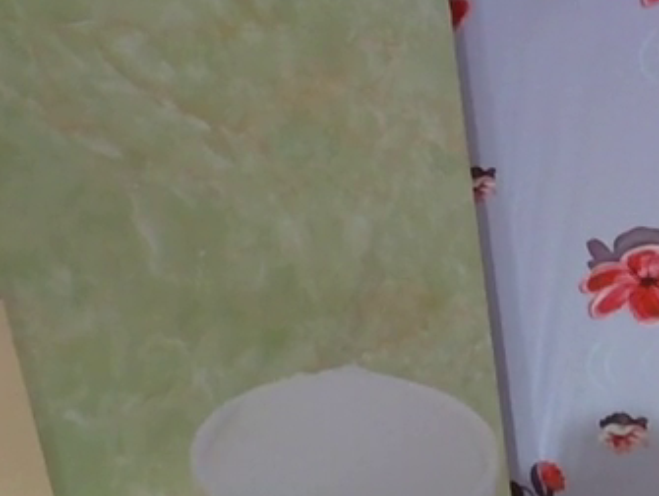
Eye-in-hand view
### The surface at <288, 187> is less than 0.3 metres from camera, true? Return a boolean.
False

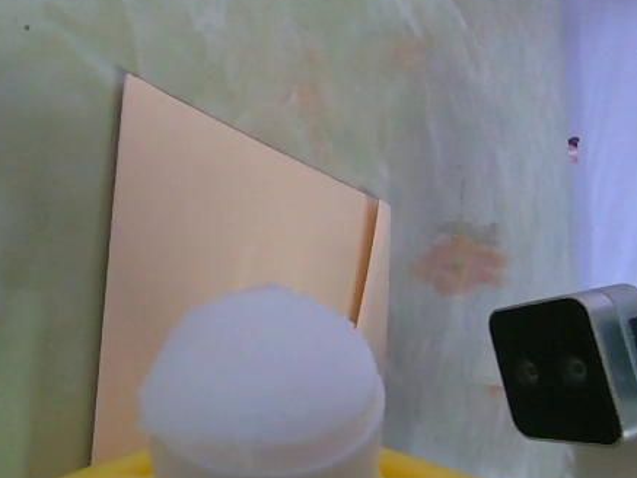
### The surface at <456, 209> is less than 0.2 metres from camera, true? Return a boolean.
False

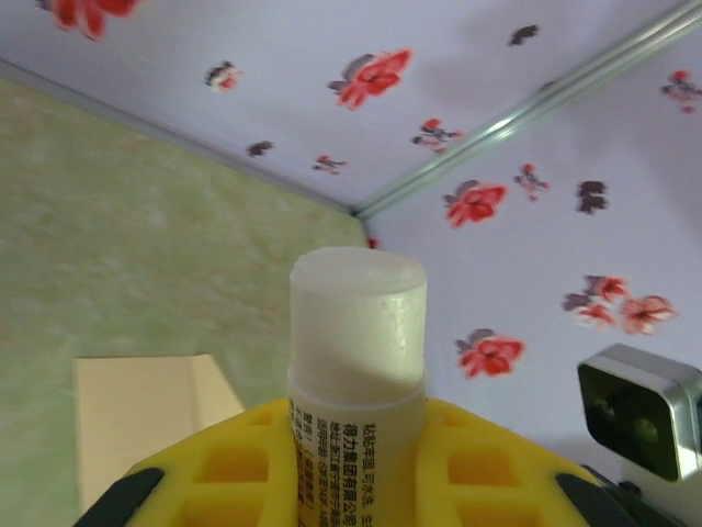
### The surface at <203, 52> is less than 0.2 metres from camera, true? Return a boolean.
False

